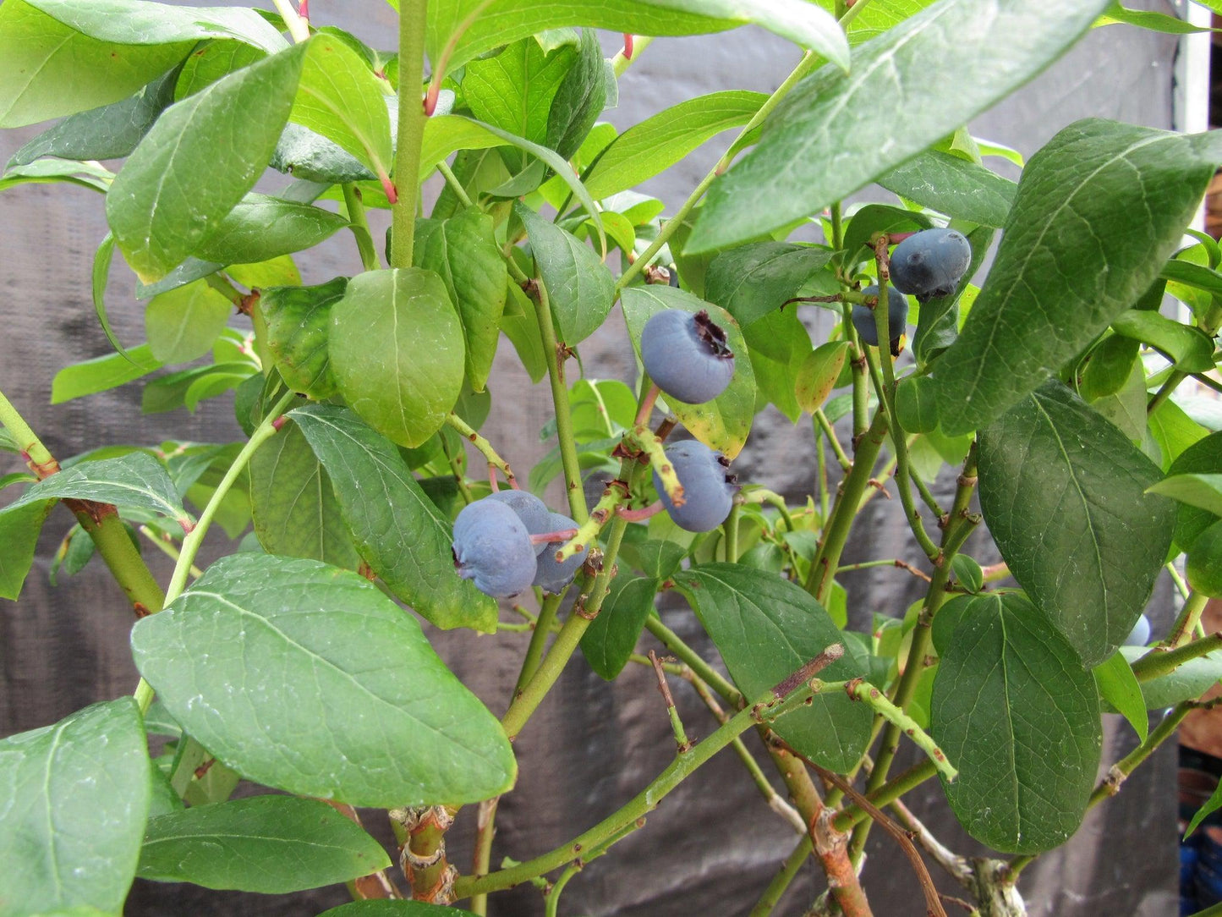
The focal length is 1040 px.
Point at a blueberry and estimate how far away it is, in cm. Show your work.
Location: (494, 549)
Endpoints: (472, 504), (515, 595)
Size in the image = √((515 - 472)² + (595 - 504)²) = 101 px
True size ≈ 1.5 cm
Distance = focal length × true size / size in the image = 1040 × 1.5 / 101 = 15.4 cm
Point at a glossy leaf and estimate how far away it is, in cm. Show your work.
Location: (319, 686)
Endpoints: (150, 617), (513, 774)
Size in the image = √((513 - 150)² + (774 - 617)²) = 395 px
True size ≈ 4.9 cm
Distance = focal length × true size / size in the image = 1040 × 4.9 / 395 = 12.9 cm
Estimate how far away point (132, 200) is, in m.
0.13
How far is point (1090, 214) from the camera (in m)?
0.15
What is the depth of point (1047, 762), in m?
0.19
